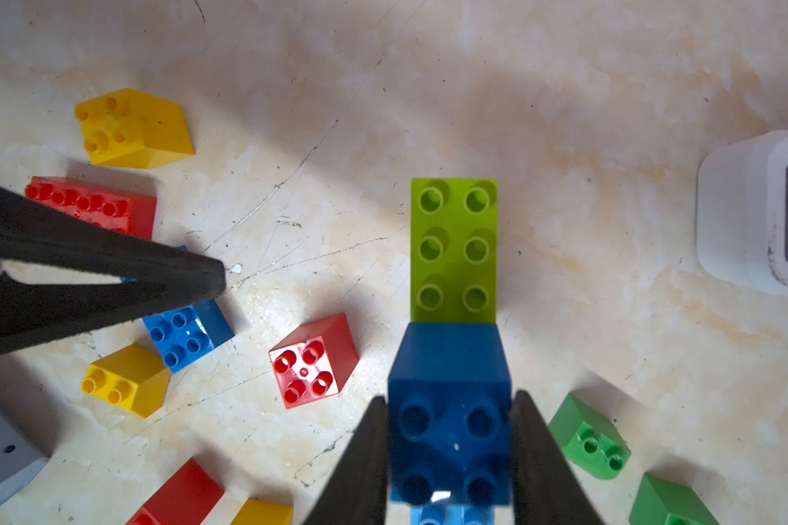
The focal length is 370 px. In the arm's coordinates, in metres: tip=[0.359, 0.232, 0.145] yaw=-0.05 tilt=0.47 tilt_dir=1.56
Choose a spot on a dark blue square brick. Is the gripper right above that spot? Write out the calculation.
Dark blue square brick: at (449, 413)
Going straight down, the gripper lands at: (442, 422)
Gap right in the picture ≈ 0.003 m
Gap up in the picture ≈ 0.005 m
Picture right, in the arm's axes = (cos(yaw), sin(yaw)) = (cos(-0.05), sin(-0.05)) = (0.999, -0.050)
Picture up, in the arm's axes = (-sin(yaw), cos(yaw)) = (0.050, 0.999)
Move = gap right * picture right + gap up * picture up = 0.003 * (0.999, -0.050) + 0.005 * (0.050, 0.999) = (0.003, 0.005) m
Target = tip + move = (0.359, 0.232) + (0.003, 0.005) = (0.362, 0.237) m
Distance to move = sqrt(0.003^2 + 0.005^2) = 0.006 m
Lined up (within 0.02 m)? 0.006 < 0.02, so yes
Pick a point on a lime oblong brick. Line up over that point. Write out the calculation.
Lime oblong brick: at (454, 250)
Going straight down, the gripper lands at: (442, 422)
Gap right in the picture ≈ 0.004 m
Gap up in the picture ≈ 0.038 m
Picture right, in the arm's axes = (cos(yaw), sin(yaw)) = (cos(-0.05), sin(-0.05)) = (0.999, -0.050)
Picture up, in the arm's axes = (-sin(yaw), cos(yaw)) = (0.050, 0.999)
Move = gap right * picture right + gap up * picture up = 0.004 * (0.999, -0.050) + 0.038 * (0.050, 0.999) = (0.006, 0.038) m
Target = tip + move = (0.359, 0.232) + (0.006, 0.038) = (0.365, 0.270) m
Distance to move = sqrt(0.006^2 + 0.038^2) = 0.038 m
Lined up before the move (within 0.02 m)? 0.038 >= 0.02, so no
